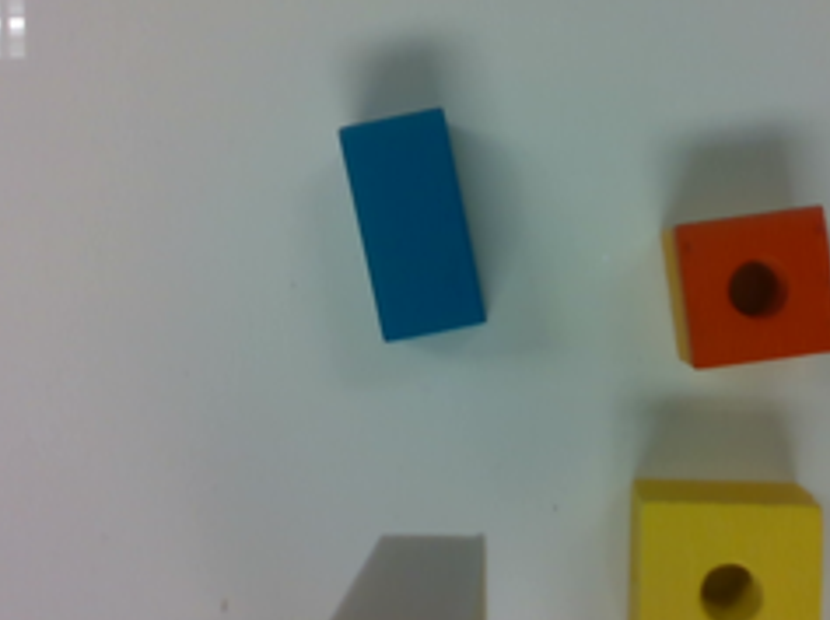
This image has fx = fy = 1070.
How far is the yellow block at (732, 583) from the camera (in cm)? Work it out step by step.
Physical size ≈ 5.1 cm
Edge pixels: (632, 583), (821, 583)
Apparent size = 821 − 632 = 189 px
Distance = focal length × physical size ÷ apparent size = 1070 × 5.1 ÷ 189 = 28.9 cm
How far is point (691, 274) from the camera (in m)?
0.29
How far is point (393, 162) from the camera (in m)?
0.29
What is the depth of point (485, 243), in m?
0.32
